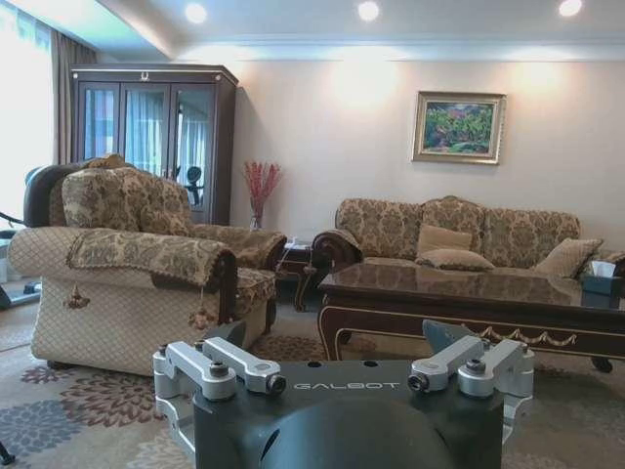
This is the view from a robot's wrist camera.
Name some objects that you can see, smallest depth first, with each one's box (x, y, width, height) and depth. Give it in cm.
- patterned sofa: [9, 165, 277, 210], 151.4 cm
- tissue box: [582, 276, 43, 22], 184.8 cm
- beige pillow: [416, 249, 78, 23], 281.8 cm
- beige pillow: [533, 238, 71, 39], 284.2 cm
- wooden side table: [277, 240, 48, 72], 306.3 cm
- beige pillow: [417, 225, 55, 30], 331.1 cm
- patterned sofa: [313, 195, 312, 81], 346.7 cm
- dark wooden cabinet: [72, 64, 165, 161], 361.2 cm
- gold framed painting: [412, 92, 94, 72], 361.2 cm
- gray curtain: [51, 30, 46, 134], 375.2 cm
- red flower: [243, 161, 39, 57], 377.6 cm
- glass vase: [250, 214, 12, 17], 377.8 cm

